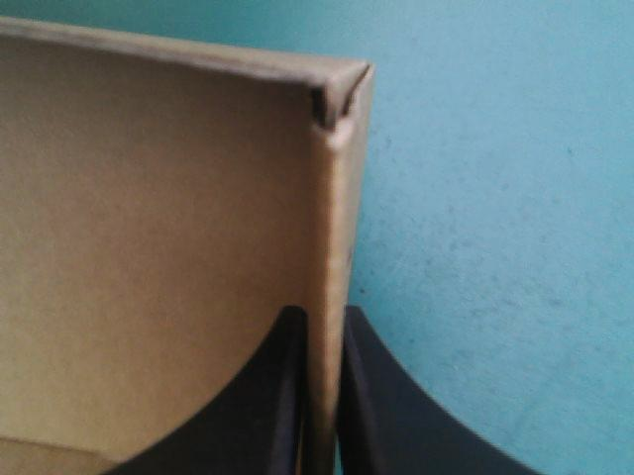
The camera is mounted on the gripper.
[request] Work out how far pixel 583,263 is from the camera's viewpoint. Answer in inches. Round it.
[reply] 8 inches from the camera.
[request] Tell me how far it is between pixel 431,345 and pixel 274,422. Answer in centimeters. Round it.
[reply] I'd say 16 centimeters.
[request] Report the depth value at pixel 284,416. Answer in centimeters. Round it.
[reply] It's 8 centimeters away.
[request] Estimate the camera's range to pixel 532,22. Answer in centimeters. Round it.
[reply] I'd estimate 23 centimeters.
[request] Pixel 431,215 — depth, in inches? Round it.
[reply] It's 9 inches away.
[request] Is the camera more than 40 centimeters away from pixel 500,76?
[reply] no
